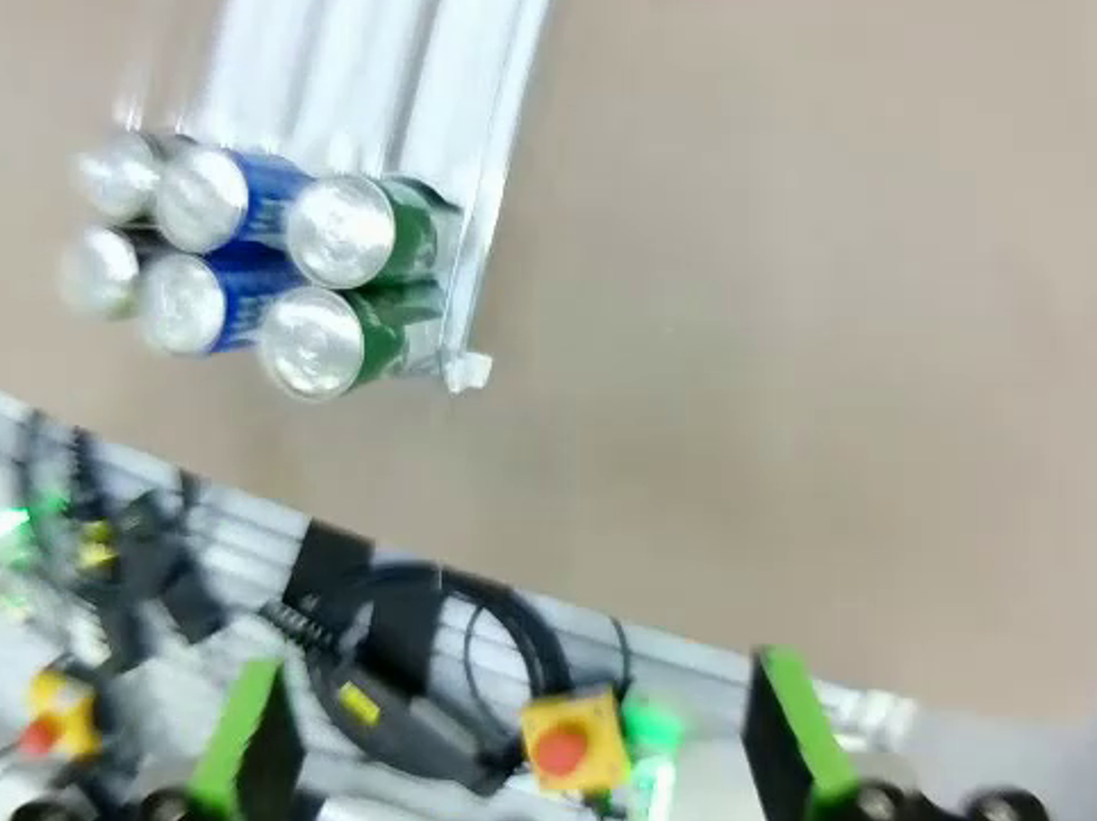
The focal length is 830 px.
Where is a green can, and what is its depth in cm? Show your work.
Pixel: (360, 230)
Opposite edges: (373, 178), (373, 283)
Span in the image = 283 − 178 = 105 px
Physical span ≈ 4.6 cm
Distance = focal length × physical span / span in the image = 830 × 4.6 / 105 = 36.4 cm
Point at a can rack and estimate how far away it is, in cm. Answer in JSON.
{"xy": [381, 23], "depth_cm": 46.0}
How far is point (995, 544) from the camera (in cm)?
45.2
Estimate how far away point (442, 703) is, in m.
0.704
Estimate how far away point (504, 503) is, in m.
0.507
